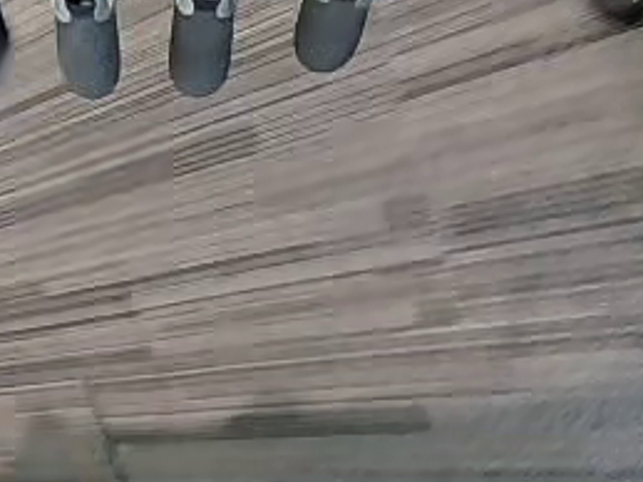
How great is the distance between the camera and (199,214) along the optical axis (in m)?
0.771

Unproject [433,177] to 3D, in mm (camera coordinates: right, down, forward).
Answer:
(90, -53, 674)

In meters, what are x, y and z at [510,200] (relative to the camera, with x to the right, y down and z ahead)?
(0.147, -0.032, 0.657)

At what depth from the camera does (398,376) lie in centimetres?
74.7

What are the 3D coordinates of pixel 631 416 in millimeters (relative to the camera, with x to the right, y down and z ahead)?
(247, 145, 681)

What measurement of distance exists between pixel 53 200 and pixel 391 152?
0.402 meters

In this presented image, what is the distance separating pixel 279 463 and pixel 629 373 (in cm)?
35.6

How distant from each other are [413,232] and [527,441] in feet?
0.700

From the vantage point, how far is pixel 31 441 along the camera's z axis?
0.984m

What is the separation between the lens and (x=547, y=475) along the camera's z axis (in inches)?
28.54

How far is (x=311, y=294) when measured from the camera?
75.2cm

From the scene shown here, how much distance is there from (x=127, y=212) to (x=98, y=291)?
0.117 meters

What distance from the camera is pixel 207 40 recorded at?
175 millimetres

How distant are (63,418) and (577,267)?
64.4 centimetres

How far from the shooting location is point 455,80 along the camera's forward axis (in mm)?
643

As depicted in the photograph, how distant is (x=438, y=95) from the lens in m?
0.651

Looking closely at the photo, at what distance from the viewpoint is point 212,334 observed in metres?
0.811

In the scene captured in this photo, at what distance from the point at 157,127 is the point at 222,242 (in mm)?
135
